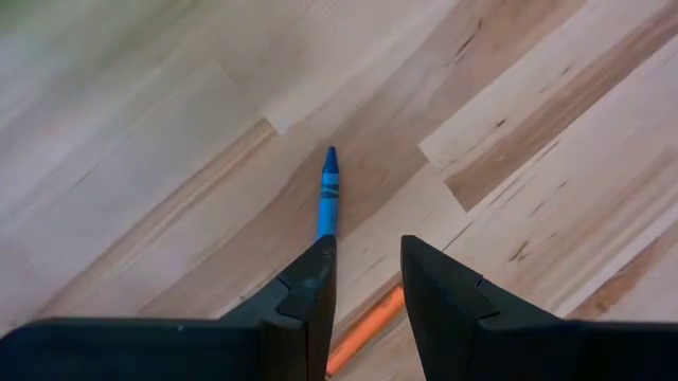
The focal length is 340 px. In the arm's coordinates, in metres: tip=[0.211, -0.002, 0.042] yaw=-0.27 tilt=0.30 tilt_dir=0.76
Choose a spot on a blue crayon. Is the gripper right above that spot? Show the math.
Blue crayon: at (329, 196)
Where the gripper would land: (344, 221)
Offset right in the picture ~ -0.008 m
Offset up in the picture ~ 0.012 m
Picture right, in the arm's axes = (cos(yaw), sin(yaw)) = (cos(-0.27), sin(-0.27)) = (0.964, -0.267)
Picture up, in the arm's axes = (-sin(yaw), cos(yaw)) = (0.267, 0.964)
Move = offset right * picture right + offset up * picture up = -0.008 * (0.964, -0.267) + 0.012 * (0.267, 0.964) = (-0.005, 0.014) m
Goal = tip + move = (0.211, -0.002) + (-0.005, 0.014) = (0.206, 0.012) m
Distance to move = sqrt((-0.005)**2 + 0.014**2) = 0.015 m
Lined up (within 0.02 m)? 0.015 < 0.02, so yes
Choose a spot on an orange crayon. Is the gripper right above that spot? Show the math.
Orange crayon: at (364, 328)
Where the gripper would land: (344, 221)
Offset right in the picture ~ 0.011 m
Offset up in the picture ~ -0.056 m
Picture right, in the arm's axes = (cos(yaw), sin(yaw)) = (cos(-0.27), sin(-0.27)) = (0.964, -0.267)
Picture up, in the arm's axes = (-sin(yaw), cos(yaw)) = (0.267, 0.964)
Move = offset right * picture right + offset up * picture up = 0.011 * (0.964, -0.267) + (-0.056) * (0.267, 0.964) = (-0.004, -0.057) m
Goal = tip + move = (0.211, -0.002) + (-0.004, -0.057) = (0.207, -0.059) m
Distance to move = sqrt((-0.004)**2 + (-0.057)**2) = 0.057 m
Lined up (within 0.02 m)? 0.057 >= 0.02, so no
